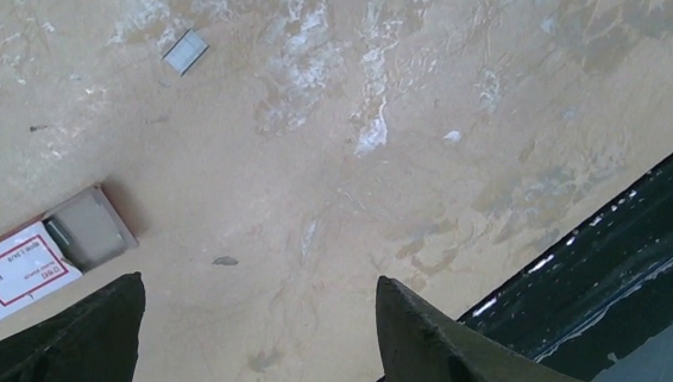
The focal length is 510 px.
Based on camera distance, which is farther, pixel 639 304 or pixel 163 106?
pixel 639 304

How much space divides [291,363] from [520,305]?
158mm

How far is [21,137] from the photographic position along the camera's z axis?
0.811 feet

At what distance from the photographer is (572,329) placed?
1.197ft

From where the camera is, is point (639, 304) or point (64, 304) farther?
point (639, 304)

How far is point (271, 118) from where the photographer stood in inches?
10.76

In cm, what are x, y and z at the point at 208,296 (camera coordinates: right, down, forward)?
(-7.8, 6.4, 30.3)

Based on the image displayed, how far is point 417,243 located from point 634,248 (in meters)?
0.150

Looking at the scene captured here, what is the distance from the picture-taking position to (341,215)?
30.4 centimetres

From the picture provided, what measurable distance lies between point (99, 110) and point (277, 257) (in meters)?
0.129

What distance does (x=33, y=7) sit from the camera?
0.229 metres

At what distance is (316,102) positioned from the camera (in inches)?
10.87

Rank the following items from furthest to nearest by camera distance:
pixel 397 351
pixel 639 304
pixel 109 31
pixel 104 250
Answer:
1. pixel 639 304
2. pixel 104 250
3. pixel 109 31
4. pixel 397 351

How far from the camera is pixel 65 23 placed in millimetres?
234

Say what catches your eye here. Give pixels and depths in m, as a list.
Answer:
- staples (186, 51): 0.251 m
- worktop (441, 55): 0.283 m

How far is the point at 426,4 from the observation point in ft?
0.889

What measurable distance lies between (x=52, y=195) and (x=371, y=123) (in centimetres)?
17.8

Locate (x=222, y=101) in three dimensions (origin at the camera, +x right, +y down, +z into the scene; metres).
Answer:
(-0.060, -0.047, 0.264)
